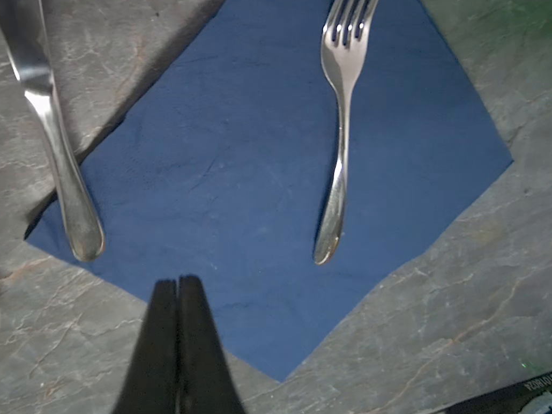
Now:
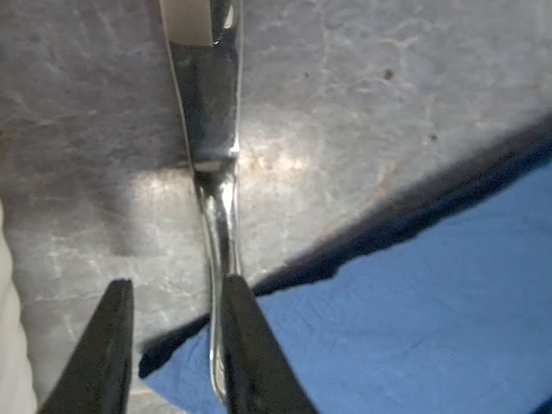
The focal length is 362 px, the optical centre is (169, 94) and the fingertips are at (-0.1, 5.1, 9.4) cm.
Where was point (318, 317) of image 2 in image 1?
[135, 162]
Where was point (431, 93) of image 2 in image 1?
out of view
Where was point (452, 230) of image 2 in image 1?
[181, 71]
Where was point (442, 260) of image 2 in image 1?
[191, 96]
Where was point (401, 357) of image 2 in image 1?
[204, 181]
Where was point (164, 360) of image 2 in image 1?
[38, 219]
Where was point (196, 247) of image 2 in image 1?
[35, 126]
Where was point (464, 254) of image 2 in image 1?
[204, 90]
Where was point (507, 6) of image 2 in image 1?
out of view
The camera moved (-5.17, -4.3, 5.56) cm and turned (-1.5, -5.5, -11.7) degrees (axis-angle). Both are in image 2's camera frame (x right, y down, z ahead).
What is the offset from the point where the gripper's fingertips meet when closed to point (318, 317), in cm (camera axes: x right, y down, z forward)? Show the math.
In image 1: (135, 162)
Lens distortion: small
Without the rotation = (135, 162) rotated by (1.5, 5.5, 11.7) degrees = (158, 147)
Disparity in y = 147 - 317 = -170 px
Pixels from centre = 147 - 94 = 53 px
Depth = (focal length * move down - pixels from centre * move ahead) / disparity = (362 * (-4.3) - 53 * 5.56) / (-170) = (-1556.6 - 294.68) / (-170) = -1851.28 / (-170) = 10.9 cm
Right of the camera ~ 4.5 cm
Down from the camera ~ 6.3 cm
Offset = (right, down, depth) - fingertips = (4.5, 6.3, 10.9) - (-0.1, 5.1, 9.4) = (4.6, 1.2, 1.5) cm
Between the fingers? maybe
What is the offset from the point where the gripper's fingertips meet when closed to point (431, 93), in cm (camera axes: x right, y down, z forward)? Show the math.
In image 1: out of view, so can't triangulate
Depth ~ 8.6 cm
Right of the camera = (x - centre x) * depth / focal length = (431 - 169) * 8.6 / 362 = 6.2 cm
Down from the camera = (y - centre y) * depth / focal length = (93 - 94) * 8.6 / 362 = 0.0 cm
Offset = (right, down, depth) - fingertips = (6.2, 0.0, 8.6) - (-0.1, 5.1, 9.4) = (6.3, -5.1, -0.8) cm
Between the fingers? no
